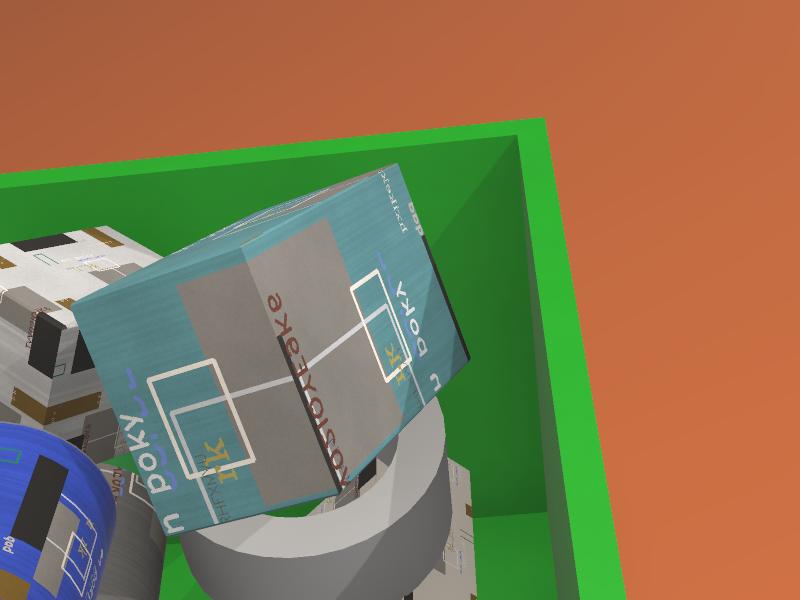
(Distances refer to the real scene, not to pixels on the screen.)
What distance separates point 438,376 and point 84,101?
705 millimetres

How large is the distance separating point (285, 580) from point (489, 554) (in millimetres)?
190

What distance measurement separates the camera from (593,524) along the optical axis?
0.405m

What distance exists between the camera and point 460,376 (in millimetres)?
663

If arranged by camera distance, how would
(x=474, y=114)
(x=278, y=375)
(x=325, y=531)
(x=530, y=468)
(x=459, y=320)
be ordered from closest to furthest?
(x=278, y=375)
(x=325, y=531)
(x=459, y=320)
(x=530, y=468)
(x=474, y=114)

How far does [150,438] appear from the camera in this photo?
17.92 inches

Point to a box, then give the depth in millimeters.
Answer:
(275, 352), 431 millimeters

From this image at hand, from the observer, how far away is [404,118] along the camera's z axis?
1065 millimetres

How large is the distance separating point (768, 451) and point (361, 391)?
33.8cm

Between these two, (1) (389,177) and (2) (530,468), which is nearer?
(1) (389,177)

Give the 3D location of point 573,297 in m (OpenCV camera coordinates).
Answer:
(0.060, -0.001, 0.493)

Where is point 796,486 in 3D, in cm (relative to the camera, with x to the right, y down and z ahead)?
(19.8, 9.3, 71.2)

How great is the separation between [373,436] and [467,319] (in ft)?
0.603

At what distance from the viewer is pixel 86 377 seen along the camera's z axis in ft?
1.735

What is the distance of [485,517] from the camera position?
2.349ft

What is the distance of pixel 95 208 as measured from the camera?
0.608m

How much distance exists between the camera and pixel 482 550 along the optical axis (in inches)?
27.49
